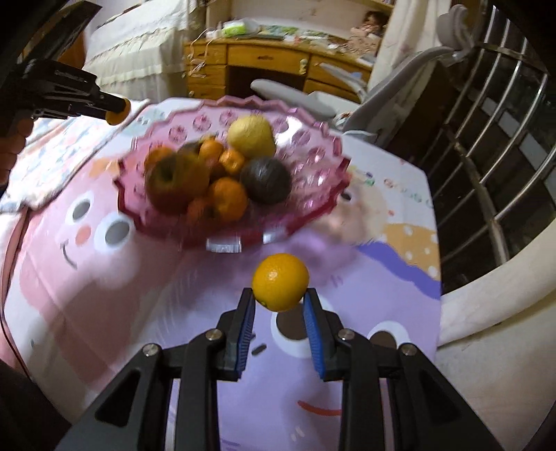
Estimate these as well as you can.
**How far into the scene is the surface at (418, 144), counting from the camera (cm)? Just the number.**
69.3

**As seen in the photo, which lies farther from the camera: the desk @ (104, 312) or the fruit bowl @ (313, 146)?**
fruit bowl

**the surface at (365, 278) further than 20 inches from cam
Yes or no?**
no

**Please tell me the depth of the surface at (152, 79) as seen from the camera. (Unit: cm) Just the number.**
97.6

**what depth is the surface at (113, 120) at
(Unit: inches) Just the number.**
6.2

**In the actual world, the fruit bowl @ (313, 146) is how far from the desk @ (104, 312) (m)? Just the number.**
0.334

